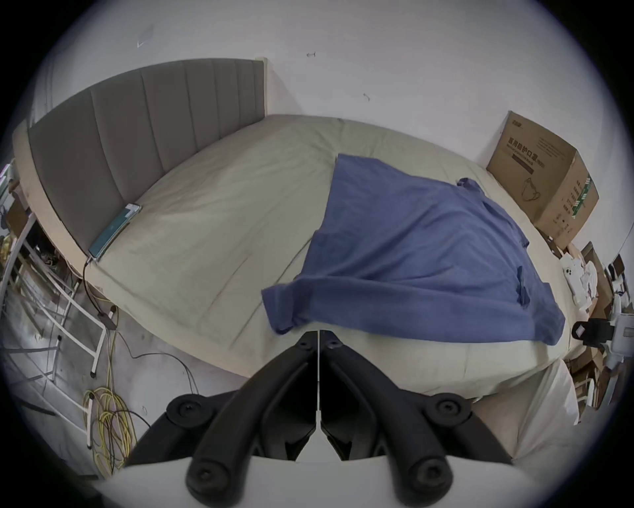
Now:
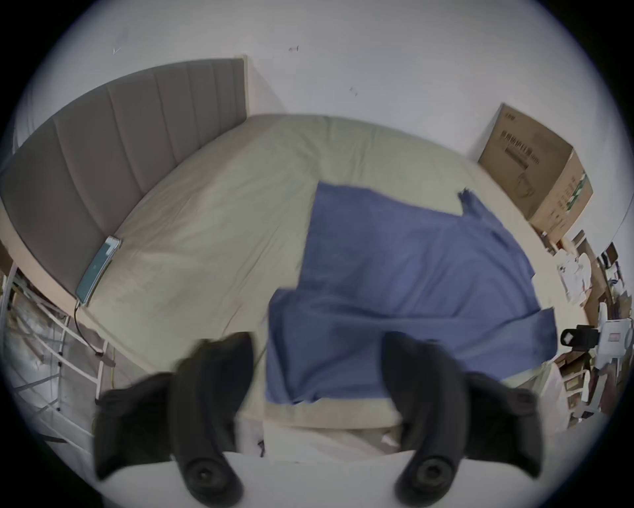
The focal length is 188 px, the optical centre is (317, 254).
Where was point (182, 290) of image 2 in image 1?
[197, 242]
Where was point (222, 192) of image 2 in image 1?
[241, 171]
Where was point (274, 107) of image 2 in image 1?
[291, 108]
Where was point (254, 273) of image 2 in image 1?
[267, 230]
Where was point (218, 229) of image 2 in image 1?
[236, 197]
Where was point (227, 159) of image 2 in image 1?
[246, 147]
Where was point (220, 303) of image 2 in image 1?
[232, 252]
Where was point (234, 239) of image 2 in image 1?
[250, 205]
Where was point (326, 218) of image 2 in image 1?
[336, 193]
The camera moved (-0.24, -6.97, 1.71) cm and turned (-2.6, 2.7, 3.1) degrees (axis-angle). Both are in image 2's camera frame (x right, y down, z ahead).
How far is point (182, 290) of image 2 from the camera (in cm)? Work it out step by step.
Same point in image 1: (197, 242)
Lens distortion: too large to triangulate
Depth by eye ≈ 22.0 cm
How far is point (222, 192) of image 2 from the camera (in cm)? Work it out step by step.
Same point in image 1: (241, 171)
Lens distortion: too large to triangulate
Depth by eye ≈ 35.8 cm
